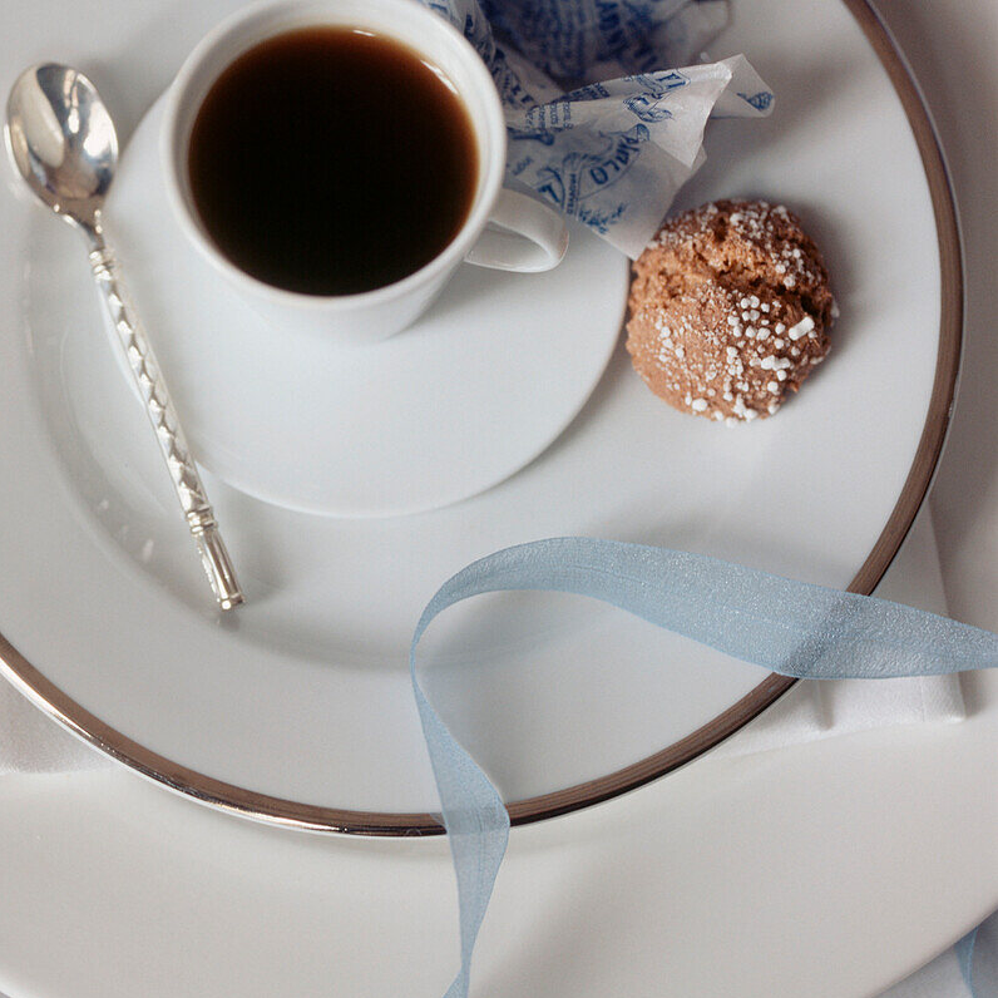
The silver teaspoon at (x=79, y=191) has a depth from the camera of 356 mm.
